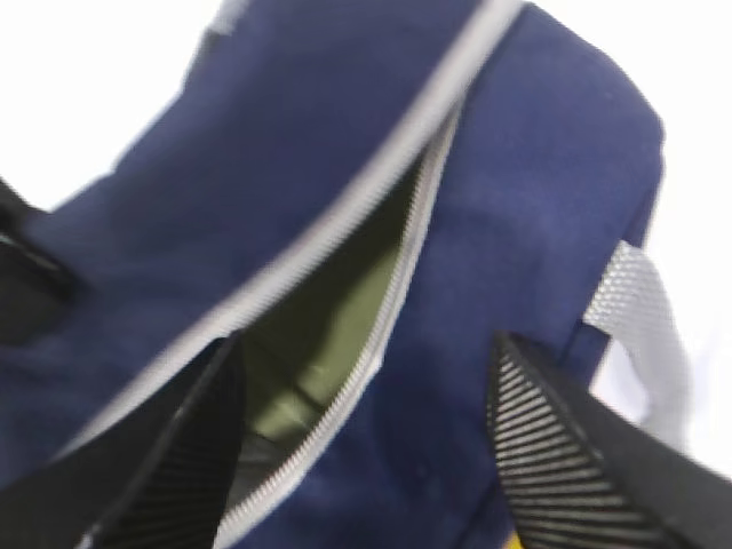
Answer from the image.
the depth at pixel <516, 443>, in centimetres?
I'd estimate 10.1 centimetres.
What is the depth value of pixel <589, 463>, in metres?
Roughly 0.073 metres.
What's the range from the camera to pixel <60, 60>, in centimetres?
About 44.4 centimetres.
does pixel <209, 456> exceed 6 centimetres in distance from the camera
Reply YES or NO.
YES.
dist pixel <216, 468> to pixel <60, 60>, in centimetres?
Best guess: 44.7 centimetres.
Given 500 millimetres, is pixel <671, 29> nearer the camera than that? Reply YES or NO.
YES.
